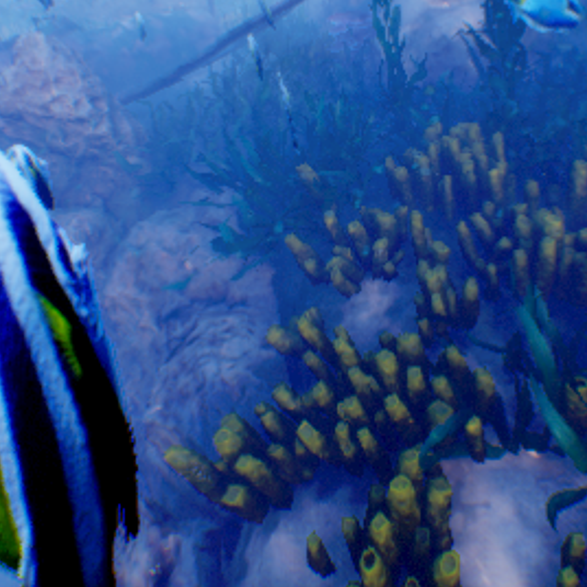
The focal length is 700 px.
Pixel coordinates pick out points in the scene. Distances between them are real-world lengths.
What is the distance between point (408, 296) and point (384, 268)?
323 mm

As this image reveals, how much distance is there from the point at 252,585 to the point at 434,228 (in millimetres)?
3498

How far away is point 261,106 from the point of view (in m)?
10.6

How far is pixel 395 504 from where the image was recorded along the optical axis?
401cm

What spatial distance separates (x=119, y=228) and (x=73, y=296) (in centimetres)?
928

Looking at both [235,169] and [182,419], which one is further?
[235,169]

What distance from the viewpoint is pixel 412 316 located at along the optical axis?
532cm

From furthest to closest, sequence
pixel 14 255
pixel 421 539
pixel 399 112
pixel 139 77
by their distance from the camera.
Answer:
1. pixel 139 77
2. pixel 399 112
3. pixel 421 539
4. pixel 14 255

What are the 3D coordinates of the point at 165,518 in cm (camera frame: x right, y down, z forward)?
(-96, 167, 602)

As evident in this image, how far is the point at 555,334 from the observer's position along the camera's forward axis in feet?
16.3

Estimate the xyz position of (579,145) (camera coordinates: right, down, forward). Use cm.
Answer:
(287, -149, 663)

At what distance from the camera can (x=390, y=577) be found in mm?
4001

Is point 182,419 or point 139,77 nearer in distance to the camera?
point 182,419

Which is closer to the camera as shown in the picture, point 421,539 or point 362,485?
point 421,539

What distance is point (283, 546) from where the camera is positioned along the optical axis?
492 centimetres

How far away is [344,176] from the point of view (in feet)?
25.0

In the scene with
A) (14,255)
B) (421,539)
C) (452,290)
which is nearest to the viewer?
(14,255)

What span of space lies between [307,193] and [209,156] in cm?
263

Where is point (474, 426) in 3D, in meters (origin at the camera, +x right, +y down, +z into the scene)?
(1.12, 0.77, 4.42)

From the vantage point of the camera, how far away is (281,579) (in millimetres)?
4725

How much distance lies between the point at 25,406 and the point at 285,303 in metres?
6.56

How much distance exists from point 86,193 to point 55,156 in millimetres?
675

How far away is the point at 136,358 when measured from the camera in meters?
8.80
